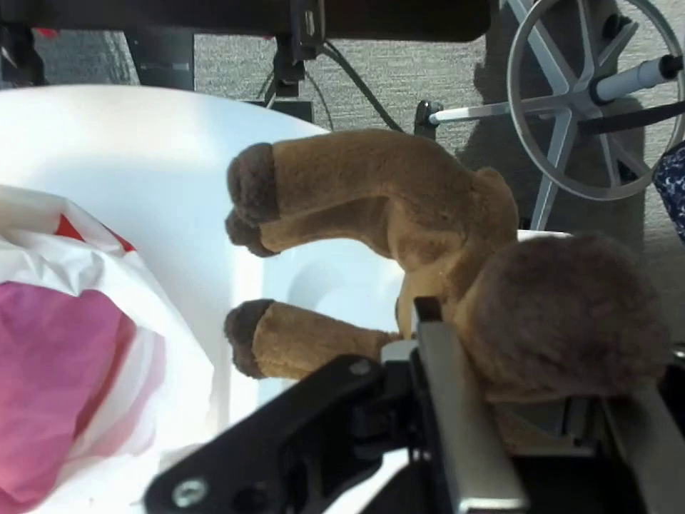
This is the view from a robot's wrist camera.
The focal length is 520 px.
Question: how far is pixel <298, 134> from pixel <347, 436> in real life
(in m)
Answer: 0.440 m

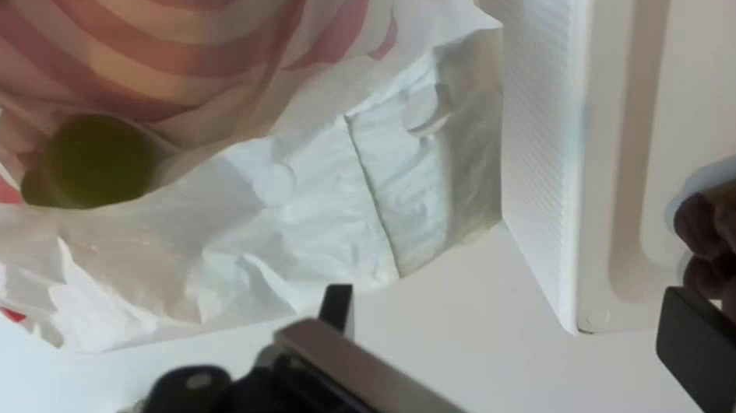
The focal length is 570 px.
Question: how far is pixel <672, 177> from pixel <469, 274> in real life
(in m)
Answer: 0.267 m

